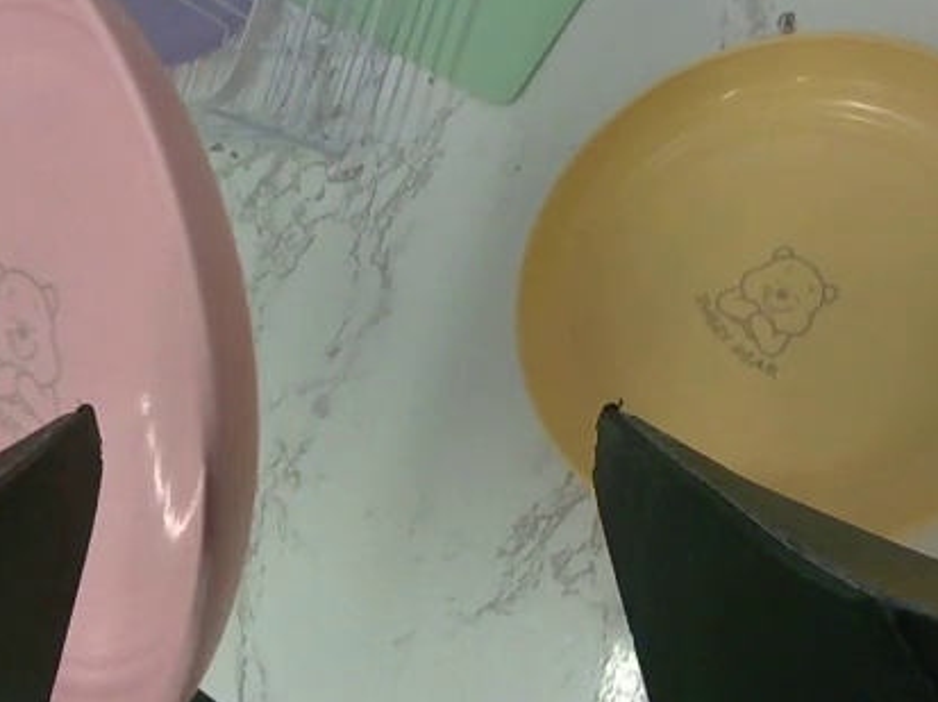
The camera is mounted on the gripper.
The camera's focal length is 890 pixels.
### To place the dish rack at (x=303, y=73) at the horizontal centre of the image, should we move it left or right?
Right.

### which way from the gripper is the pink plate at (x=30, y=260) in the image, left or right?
Left.

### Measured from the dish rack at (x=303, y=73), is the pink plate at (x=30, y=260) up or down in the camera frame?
Down.

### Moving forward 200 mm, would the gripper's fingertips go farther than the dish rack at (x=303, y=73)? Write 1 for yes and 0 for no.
0

